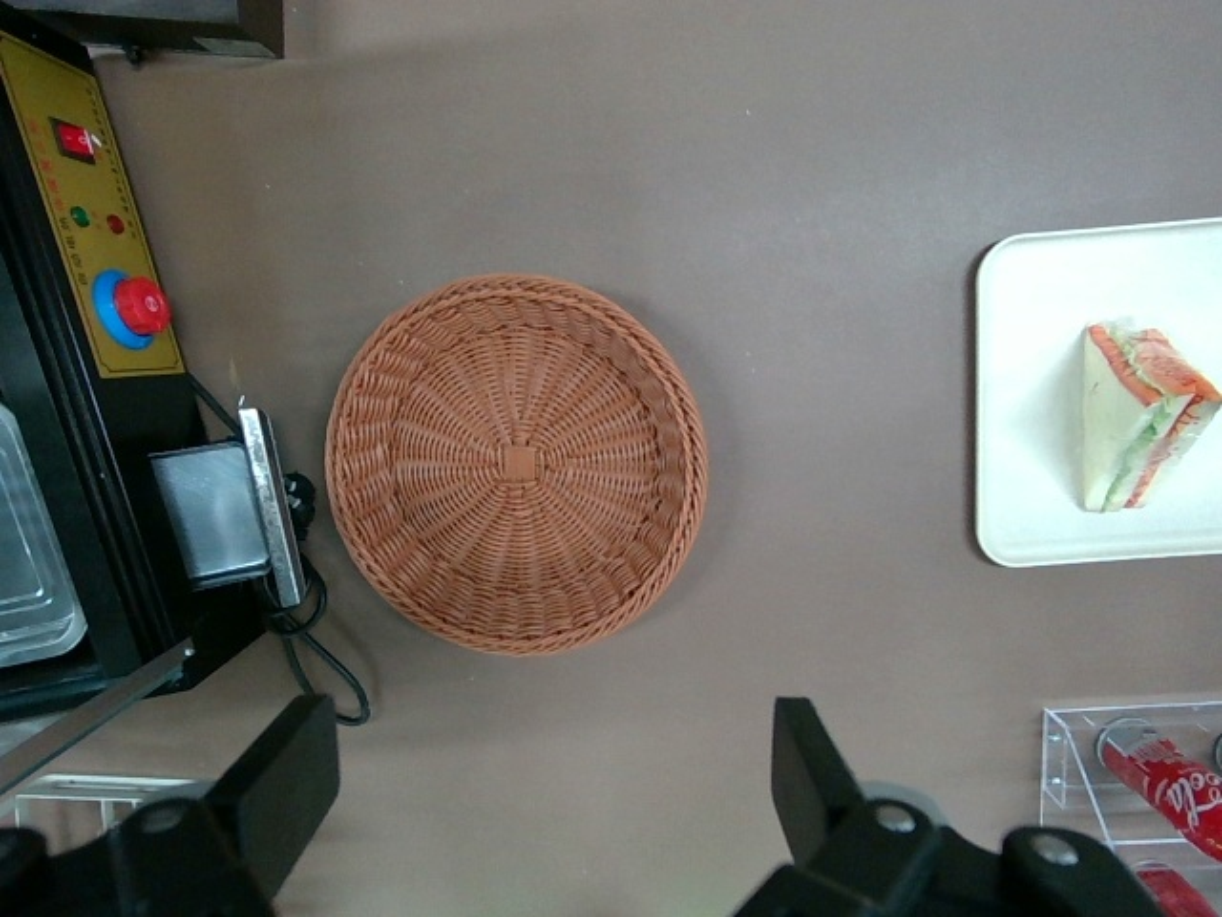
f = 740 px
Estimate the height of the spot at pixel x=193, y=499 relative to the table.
0.06 metres
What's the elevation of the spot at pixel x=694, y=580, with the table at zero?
0.00 metres
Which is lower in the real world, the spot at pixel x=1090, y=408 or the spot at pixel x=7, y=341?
the spot at pixel x=1090, y=408
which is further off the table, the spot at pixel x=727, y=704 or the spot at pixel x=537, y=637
the spot at pixel x=537, y=637
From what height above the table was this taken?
0.60 metres
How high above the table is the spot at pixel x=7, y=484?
0.11 metres
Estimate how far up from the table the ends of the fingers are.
0.45 metres
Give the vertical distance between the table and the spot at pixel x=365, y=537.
0.05 metres
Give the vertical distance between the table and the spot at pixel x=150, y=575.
0.12 metres
